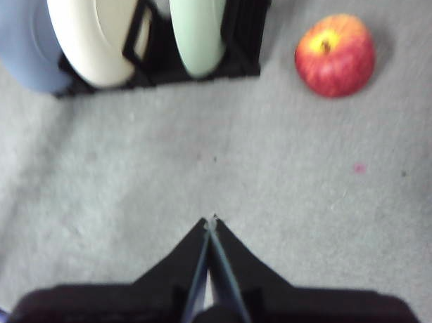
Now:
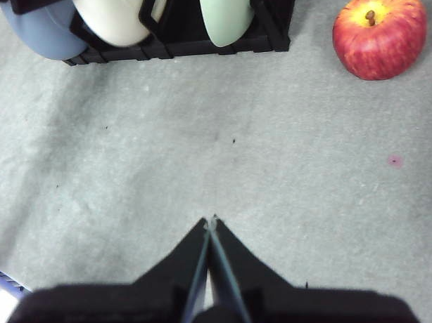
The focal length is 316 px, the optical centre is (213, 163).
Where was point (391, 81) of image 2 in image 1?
[351, 97]
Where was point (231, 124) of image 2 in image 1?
[211, 144]
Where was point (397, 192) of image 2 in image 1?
[363, 196]
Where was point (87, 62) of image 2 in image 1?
[74, 94]
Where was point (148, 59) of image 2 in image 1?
[132, 88]
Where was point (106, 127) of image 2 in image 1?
[94, 154]
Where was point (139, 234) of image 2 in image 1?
[128, 254]
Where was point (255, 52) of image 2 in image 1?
[230, 78]
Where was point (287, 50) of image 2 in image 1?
[258, 75]
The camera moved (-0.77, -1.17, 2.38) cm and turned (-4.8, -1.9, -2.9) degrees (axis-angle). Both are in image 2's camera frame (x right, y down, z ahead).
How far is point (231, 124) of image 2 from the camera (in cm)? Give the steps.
Same point in image 1: (211, 144)
Lens distortion: small
Corrected for the turn = (211, 144) rotated by (4.8, 1.9, 2.9) degrees = (223, 117)
Parallax in x = 223 - 231 = -8 px, too small to triangulate
Depth by eye ≈ 37.0 cm
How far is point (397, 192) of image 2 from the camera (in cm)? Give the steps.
Same point in image 1: (363, 196)
Lens distortion: small
Corrected for the turn = (363, 196) rotated by (4.8, 1.9, 2.9) degrees = (374, 178)
Parallax in x = 374 - 397 = -23 px
Pixels from centre = 374 - 213 = 161 px
Depth = (focal length * move right - pixels from centre * move ahead) / parallax = (316 * (-0.77) - 161 * 2.38) / (-23) = (-243.32 - 383.18) / (-23) = -626.5 / (-23) = 27.2 cm
